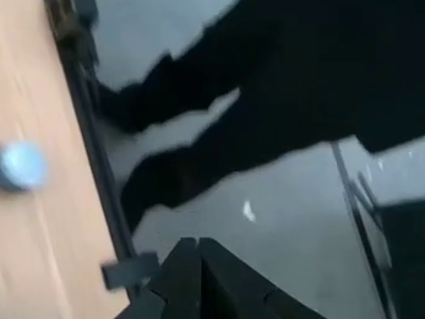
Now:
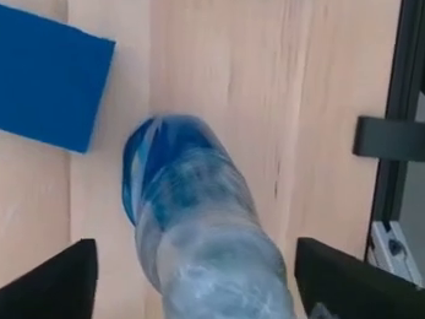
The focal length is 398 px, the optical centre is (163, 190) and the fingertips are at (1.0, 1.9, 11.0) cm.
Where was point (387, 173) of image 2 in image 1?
[134, 293]
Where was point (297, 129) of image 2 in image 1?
[63, 290]
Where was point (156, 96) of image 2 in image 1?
out of view
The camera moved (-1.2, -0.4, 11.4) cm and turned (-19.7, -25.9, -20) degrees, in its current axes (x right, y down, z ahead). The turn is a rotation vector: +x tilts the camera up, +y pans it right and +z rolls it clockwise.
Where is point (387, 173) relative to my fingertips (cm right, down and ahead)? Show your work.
Same point in image 1: (134, 293)
Lens distortion: small
With the camera's turn undone = (134, 293) rotated by (19.7, 25.9, 20) degrees = (307, 172)
Disparity in x = 307 - 387 = -80 px
Pixels from centre = 307 - 163 = 144 px
Depth = (focal length * move right - pixels from centre * move ahead) / disparity = (398 * (-1.2) - 144 * 11.4) / (-80) = (-477.6 - 1641.6) / (-80) = -2119.2 / (-80) = 26.5 cm
Right of the camera ≈ 15.1 cm
Down from the camera ≈ -1.1 cm
From the fingertips = (right, down, depth) - fingertips = (15.1, -1.1, 26.5) - (1.0, 1.9, 11.0) = (14.1, -3.0, 15.5) cm
Would closing now pinch that exact spot? no
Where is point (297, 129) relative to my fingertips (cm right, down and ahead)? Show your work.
Same point in image 1: (63, 290)
Lens distortion: small
With the camera's turn undone = (63, 290) rotated by (19.7, 25.9, 20) degrees = (241, 144)
Disparity in x = 241 - 297 = -56 px
Pixels from centre = 241 - 163 = 78 px
Depth = (focal length * move right - pixels from centre * move ahead) / disparity = (398 * (-1.2) - 78 * 11.4) / (-56) = (-477.6 - 889.2) / (-56) = -1366.8 / (-56) = 24.4 cm
Right of the camera = (x - centre x) * depth / focal length = (297 - 163) * 24.4 / 398 = 8.2 cm
Down from the camera = (y - centre y) * depth / focal length = (129 - 190) * 24.4 / 398 = -3.7 cm
From the fingertips = (right, down, depth) - fingertips = (8.2, -3.7, 24.4) - (1.0, 1.9, 11.0) = (7.2, -5.6, 13.4) cm
Would closing now pinch that exact spot? no
